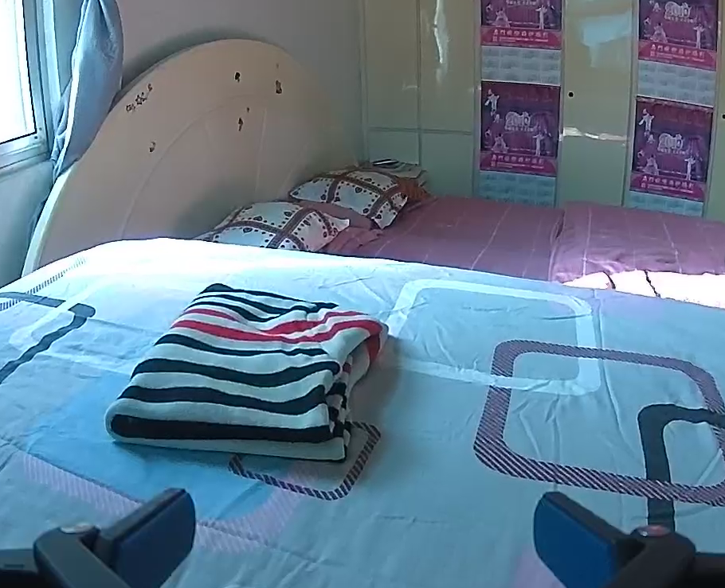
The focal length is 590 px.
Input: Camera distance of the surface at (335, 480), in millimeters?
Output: 455 mm.
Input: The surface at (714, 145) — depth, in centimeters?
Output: 243.7 cm.
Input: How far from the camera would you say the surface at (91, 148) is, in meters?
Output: 1.307 m.
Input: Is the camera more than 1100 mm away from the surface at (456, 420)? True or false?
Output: False.
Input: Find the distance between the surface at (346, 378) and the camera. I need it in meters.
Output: 0.536 m.
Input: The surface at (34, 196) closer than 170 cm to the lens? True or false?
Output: True.
